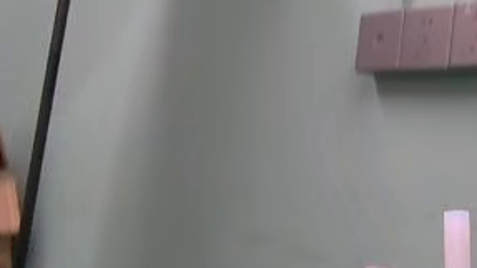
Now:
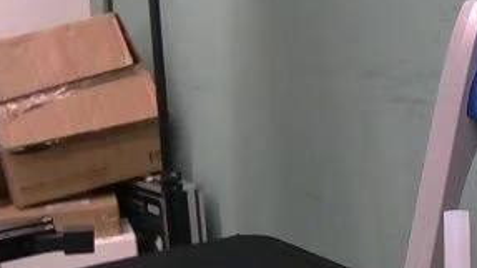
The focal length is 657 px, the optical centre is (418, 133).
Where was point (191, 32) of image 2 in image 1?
[73, 151]
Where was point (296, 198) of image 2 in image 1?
out of view
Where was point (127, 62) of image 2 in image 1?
out of view
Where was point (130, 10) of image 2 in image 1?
[9, 111]
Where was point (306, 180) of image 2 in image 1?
out of view
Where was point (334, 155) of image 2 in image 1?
out of view
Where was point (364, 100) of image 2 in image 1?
[244, 265]
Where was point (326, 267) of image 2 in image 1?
out of view
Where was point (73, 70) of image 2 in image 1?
out of view
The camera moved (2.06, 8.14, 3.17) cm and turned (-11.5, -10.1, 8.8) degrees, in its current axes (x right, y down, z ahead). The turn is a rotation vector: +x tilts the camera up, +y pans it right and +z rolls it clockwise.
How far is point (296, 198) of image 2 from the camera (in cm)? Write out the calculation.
Same point in image 1: out of view, so can't triangulate
Depth ~ 141.1 cm
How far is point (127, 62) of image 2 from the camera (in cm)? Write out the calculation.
Same point in image 1: out of view, so can't triangulate
Depth ~ 180.7 cm
